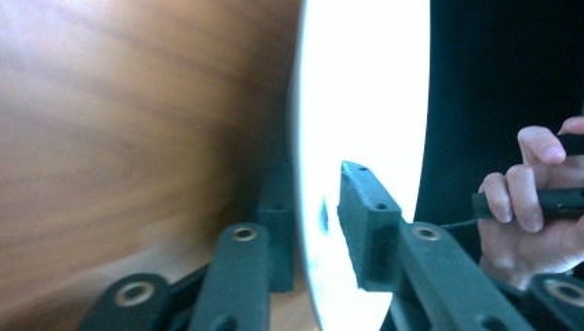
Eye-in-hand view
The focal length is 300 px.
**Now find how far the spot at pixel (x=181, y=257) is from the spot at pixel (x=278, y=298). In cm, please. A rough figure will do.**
Around 7 cm.

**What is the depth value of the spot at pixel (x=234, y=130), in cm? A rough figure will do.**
Around 10 cm.

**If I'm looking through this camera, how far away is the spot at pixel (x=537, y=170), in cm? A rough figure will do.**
Around 24 cm.

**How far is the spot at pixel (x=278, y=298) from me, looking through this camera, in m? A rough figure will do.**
Around 0.13 m.

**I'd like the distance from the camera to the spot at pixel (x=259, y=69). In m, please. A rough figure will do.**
Around 0.11 m.

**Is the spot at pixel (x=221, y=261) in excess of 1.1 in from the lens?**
Yep.

